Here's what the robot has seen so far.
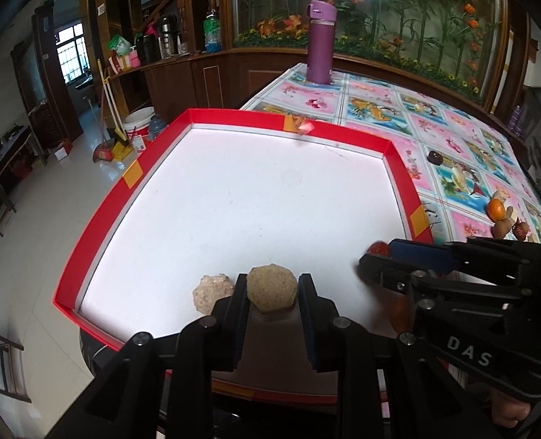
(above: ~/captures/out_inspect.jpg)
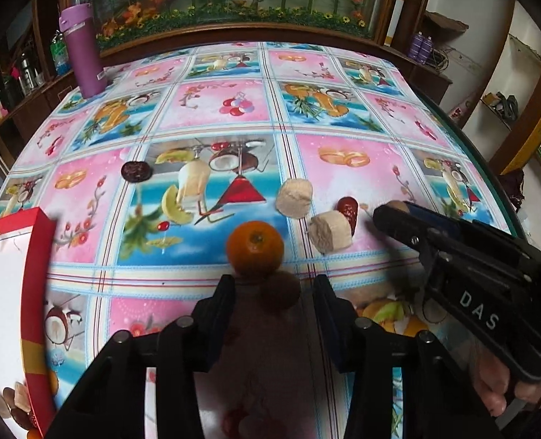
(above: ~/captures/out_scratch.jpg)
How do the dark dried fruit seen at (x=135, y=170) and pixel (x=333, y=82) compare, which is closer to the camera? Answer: dark dried fruit seen at (x=135, y=170)
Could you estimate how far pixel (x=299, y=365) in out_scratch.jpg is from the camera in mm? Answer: 102
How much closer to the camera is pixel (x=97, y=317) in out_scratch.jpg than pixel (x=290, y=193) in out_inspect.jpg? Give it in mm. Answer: 93
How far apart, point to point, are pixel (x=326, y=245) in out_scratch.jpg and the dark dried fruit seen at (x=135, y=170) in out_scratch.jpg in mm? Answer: 155
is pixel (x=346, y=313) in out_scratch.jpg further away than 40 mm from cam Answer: Yep
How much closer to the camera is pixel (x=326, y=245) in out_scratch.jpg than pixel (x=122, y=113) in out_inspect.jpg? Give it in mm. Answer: 1332
